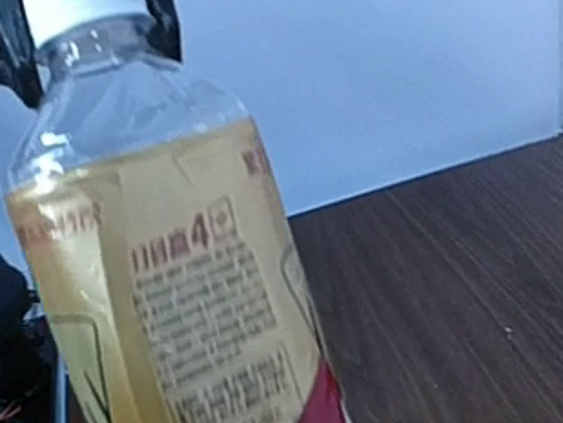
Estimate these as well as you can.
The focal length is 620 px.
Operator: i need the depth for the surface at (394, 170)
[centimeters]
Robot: roughly 79.8 cm
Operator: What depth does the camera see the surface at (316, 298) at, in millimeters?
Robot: roughly 604 mm
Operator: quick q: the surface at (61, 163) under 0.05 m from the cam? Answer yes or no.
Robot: no
